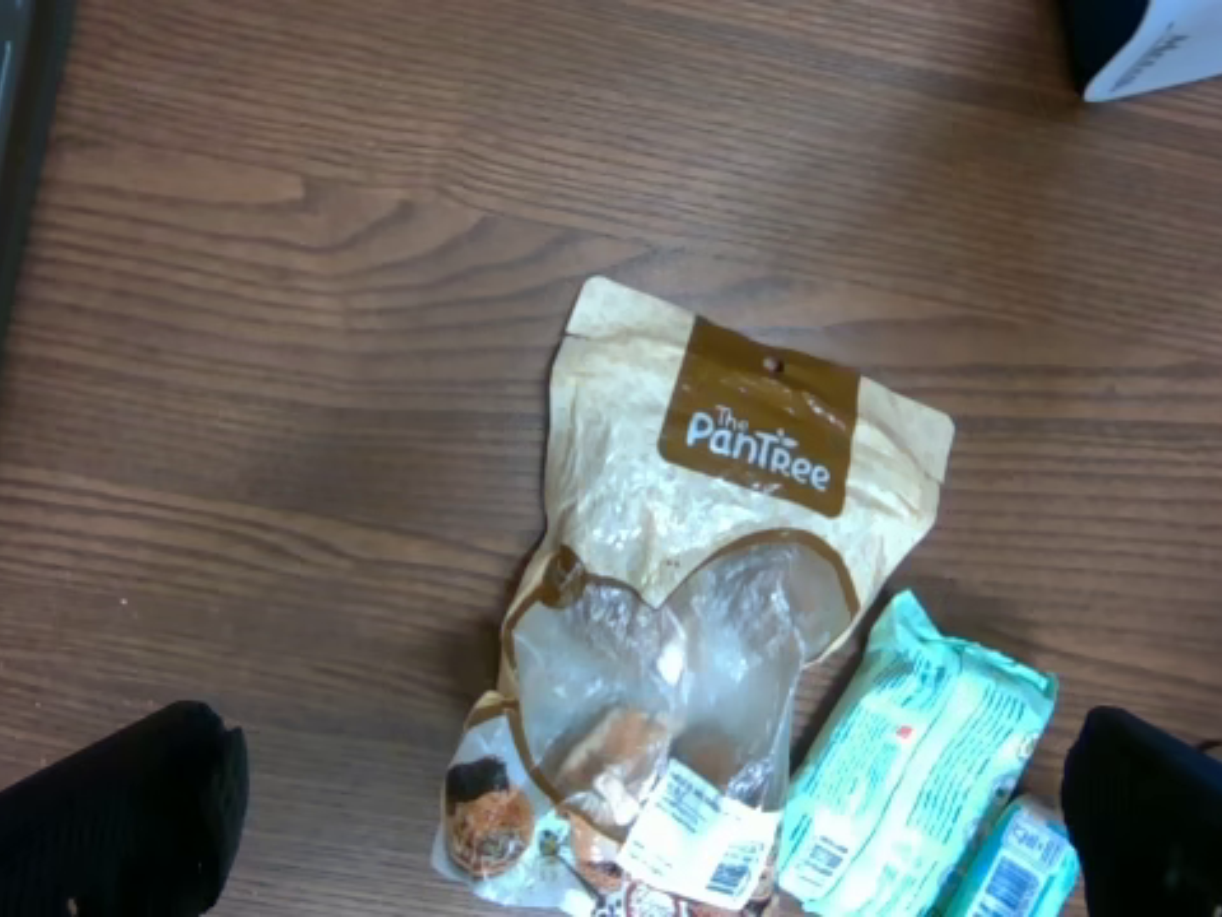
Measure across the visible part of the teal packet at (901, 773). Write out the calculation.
Actual span ≈ 6.8 cm
Endpoints: (821, 731), (983, 816)
Apparent span = √((983 − 821)² + (816 − 731)²) = 183 px
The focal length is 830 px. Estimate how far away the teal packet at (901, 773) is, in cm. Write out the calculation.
Distance = focal length × actual span / apparent span = 830 × 6.8 / 183 = 30.8 cm
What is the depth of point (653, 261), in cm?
31.6
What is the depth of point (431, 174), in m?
0.308
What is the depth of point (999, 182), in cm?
32.8
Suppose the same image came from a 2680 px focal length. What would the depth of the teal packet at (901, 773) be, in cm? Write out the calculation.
Distance = focal length × actual span / apparent span = 2680 × 6.8 / 183 = 99.6 cm
